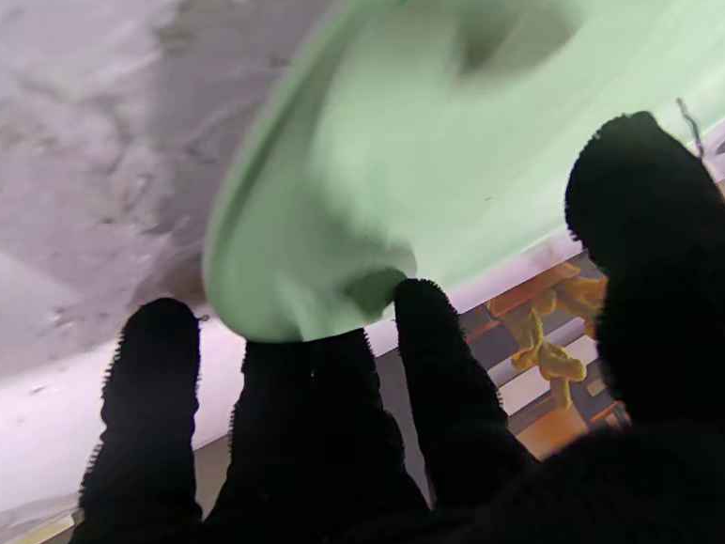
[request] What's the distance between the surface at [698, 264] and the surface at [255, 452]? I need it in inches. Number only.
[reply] 3.7
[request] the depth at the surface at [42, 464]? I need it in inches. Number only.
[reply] 8.2
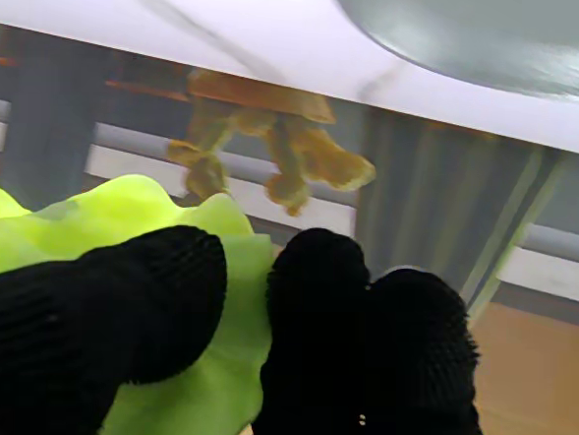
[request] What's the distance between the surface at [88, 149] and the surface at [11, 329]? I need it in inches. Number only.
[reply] 16.0
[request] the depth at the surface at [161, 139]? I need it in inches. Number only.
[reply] 17.2
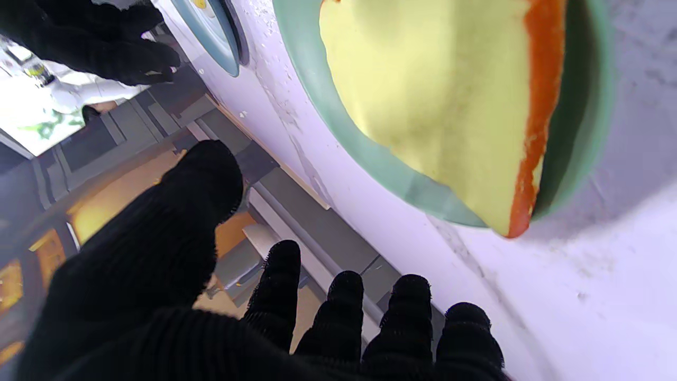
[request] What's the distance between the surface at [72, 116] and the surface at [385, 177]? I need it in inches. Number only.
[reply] 91.4
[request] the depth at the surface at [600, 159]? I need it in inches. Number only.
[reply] 4.1
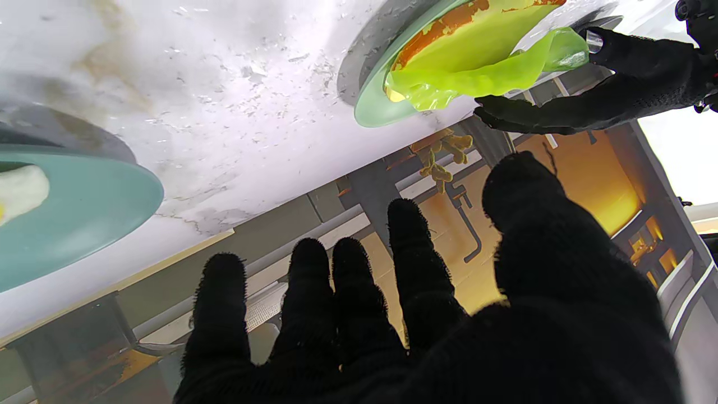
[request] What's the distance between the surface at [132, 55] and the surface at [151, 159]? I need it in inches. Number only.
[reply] 3.5
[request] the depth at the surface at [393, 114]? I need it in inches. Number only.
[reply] 12.1
